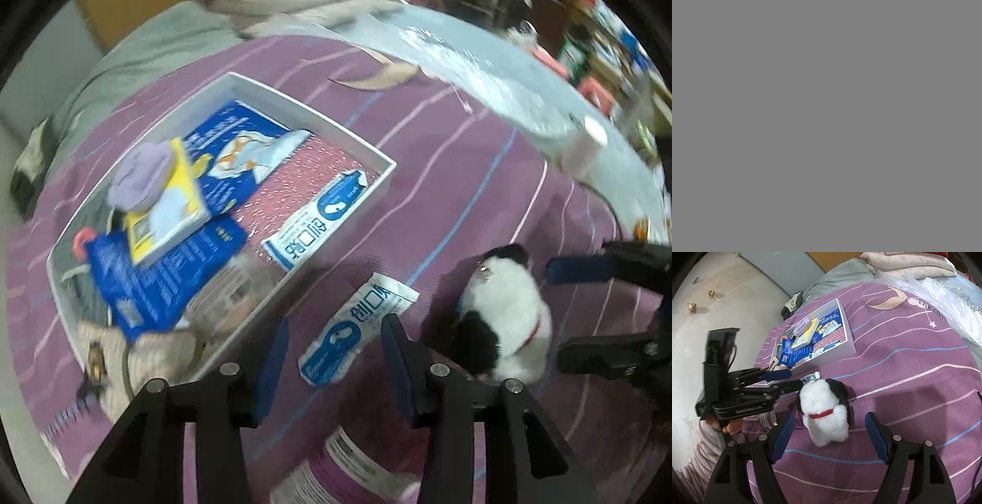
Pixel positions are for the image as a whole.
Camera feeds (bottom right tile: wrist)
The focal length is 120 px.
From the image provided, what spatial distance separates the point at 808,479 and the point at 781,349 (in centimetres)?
34.2

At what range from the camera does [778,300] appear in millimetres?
810

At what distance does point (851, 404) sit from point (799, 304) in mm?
878

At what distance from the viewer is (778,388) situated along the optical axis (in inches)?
6.08

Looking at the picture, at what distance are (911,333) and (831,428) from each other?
0.17 meters

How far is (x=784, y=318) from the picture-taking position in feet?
2.72

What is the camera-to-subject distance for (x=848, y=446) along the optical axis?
0.432 feet

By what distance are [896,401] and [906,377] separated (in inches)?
1.15

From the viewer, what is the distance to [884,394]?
0.413 feet

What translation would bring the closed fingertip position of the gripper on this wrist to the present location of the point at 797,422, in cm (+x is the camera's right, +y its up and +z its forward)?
(-4.8, -2.3, 3.3)

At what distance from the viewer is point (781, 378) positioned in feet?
0.70

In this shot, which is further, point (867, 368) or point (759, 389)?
point (867, 368)

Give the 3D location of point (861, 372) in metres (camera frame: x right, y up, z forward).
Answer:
(0.046, 0.014, 0.165)

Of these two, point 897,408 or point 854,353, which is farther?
point 854,353

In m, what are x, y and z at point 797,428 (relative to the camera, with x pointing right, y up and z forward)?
(-0.052, -0.075, 0.177)

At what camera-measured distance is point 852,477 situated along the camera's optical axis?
10.6 centimetres

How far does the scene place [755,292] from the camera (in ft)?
1.97

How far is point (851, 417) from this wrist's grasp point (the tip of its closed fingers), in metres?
0.03

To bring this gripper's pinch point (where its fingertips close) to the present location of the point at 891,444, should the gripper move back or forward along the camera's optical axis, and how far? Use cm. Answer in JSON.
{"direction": "back", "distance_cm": 6.4}

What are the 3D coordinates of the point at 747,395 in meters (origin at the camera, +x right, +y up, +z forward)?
(-0.104, -0.017, 0.124)

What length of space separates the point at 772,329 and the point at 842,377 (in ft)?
1.80

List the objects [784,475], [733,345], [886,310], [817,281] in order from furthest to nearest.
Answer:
[817,281], [886,310], [784,475], [733,345]

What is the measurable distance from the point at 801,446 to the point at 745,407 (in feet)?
0.34

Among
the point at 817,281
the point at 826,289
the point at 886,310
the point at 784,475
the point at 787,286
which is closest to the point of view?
the point at 784,475

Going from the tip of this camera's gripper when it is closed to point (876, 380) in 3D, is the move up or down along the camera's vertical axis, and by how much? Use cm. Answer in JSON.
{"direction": "up", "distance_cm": 3.8}

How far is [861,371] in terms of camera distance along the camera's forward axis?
16.6 cm

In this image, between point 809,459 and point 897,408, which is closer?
point 897,408
